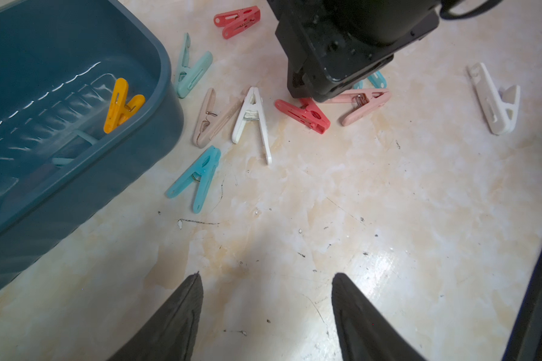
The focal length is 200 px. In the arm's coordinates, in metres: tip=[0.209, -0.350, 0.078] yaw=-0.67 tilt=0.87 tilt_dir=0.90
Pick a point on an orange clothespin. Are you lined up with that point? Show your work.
Orange clothespin: pixel (121, 110)
Where the gripper would land if lowered straight down: (261, 279)
Gap right in the picture: about -0.131 m
Gap up in the picture: about 0.135 m
Picture right, in the arm's axes = (cos(yaw), sin(yaw)) = (cos(-0.67), sin(-0.67)) = (0.784, -0.621)
Picture up, in the arm's axes = (-sin(yaw), cos(yaw)) = (0.621, 0.784)
Move = gap right * picture right + gap up * picture up = -0.131 * (0.784, -0.621) + 0.135 * (0.621, 0.784) = (-0.019, 0.187) m
Goal = tip + move = (0.209, -0.350) + (-0.019, 0.187) = (0.190, -0.163) m
Distance to move = sqrt((-0.019)^2 + 0.187^2) = 0.188 m
Lined up (within 0.02 m)? 0.188 >= 0.02, so no
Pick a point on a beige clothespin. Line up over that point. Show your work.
Beige clothespin: pixel (211, 122)
Where the gripper would land if lowered straight down: (261, 279)
Gap right in the picture: about -0.049 m
Gap up in the picture: about 0.133 m
Picture right, in the arm's axes = (cos(yaw), sin(yaw)) = (cos(-0.67), sin(-0.67)) = (0.784, -0.621)
Picture up, in the arm's axes = (-sin(yaw), cos(yaw)) = (0.621, 0.784)
Move = gap right * picture right + gap up * picture up = -0.049 * (0.784, -0.621) + 0.133 * (0.621, 0.784) = (0.044, 0.135) m
Goal = tip + move = (0.209, -0.350) + (0.044, 0.135) = (0.253, -0.215) m
Distance to move = sqrt(0.044^2 + 0.135^2) = 0.142 m
Lined up to begin with (within 0.02 m)? 0.142 >= 0.02, so no
